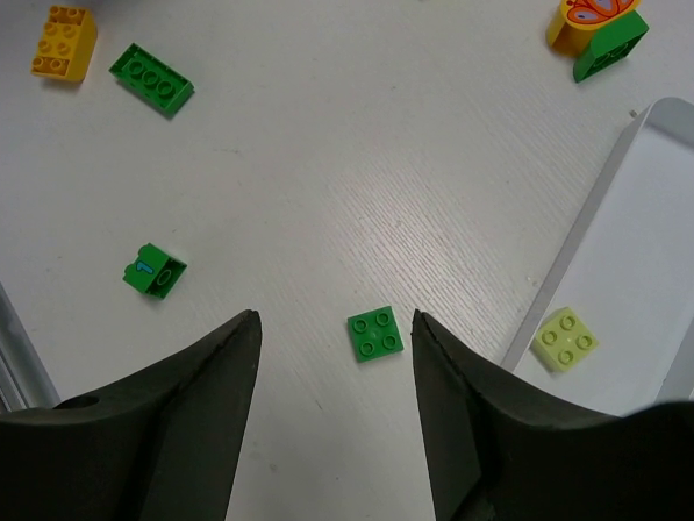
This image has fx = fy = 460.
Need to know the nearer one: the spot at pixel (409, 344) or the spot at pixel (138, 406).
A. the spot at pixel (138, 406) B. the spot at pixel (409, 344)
A. the spot at pixel (138, 406)
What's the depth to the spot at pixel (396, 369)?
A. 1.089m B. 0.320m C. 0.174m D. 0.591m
B. 0.320m
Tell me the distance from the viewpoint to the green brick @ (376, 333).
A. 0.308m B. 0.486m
A. 0.308m
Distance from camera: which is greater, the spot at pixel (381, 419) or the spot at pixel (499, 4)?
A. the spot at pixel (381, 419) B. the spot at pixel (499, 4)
B. the spot at pixel (499, 4)
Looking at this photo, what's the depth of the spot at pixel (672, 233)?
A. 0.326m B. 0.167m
A. 0.326m
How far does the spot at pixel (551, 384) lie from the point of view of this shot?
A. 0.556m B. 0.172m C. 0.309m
C. 0.309m
